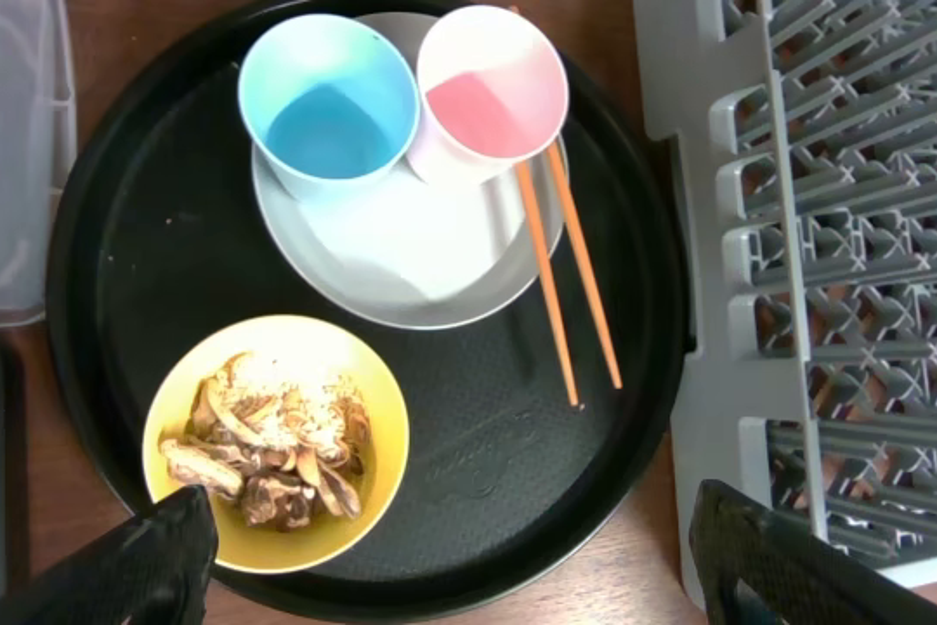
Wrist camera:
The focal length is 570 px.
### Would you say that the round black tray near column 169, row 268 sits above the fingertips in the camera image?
Yes.

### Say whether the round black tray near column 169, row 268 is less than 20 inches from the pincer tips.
Yes.

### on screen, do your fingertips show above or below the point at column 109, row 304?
Below.

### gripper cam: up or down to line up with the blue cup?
Up.

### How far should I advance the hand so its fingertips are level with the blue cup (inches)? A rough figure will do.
9 inches.

